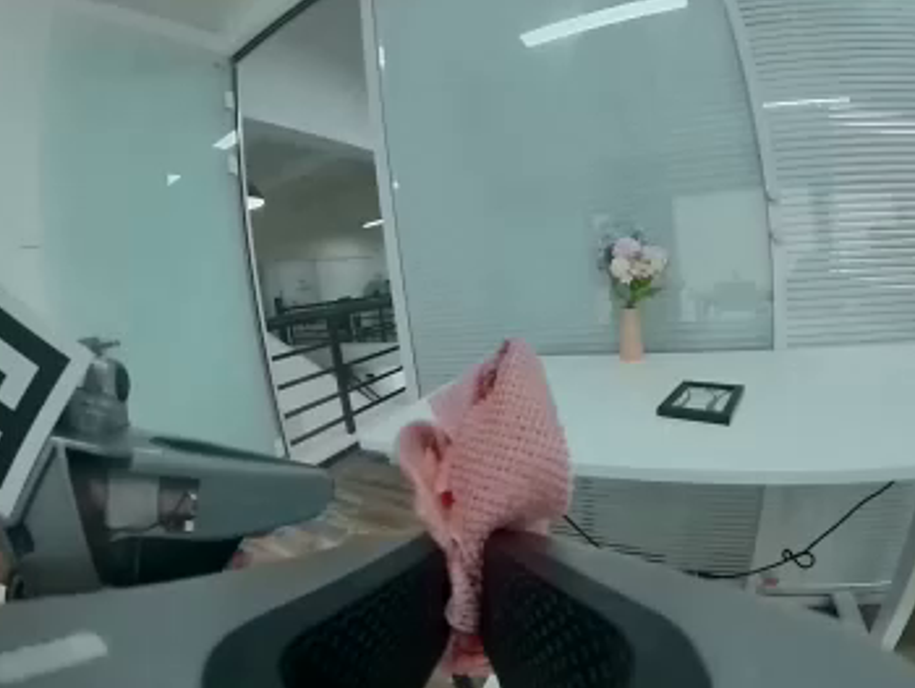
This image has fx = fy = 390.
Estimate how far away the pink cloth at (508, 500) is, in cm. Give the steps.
Real size ≈ 4.0 cm
Endpoints: (425, 521), (567, 486)
Size in the image = √((567 − 425)² + (521 − 486)²) = 146 px
Distance = focal length × real size ÷ size in the image = 390 × 4.0 ÷ 146 = 10.7 cm
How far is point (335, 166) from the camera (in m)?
1.789
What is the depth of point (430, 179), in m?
1.184
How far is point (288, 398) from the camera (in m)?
2.100
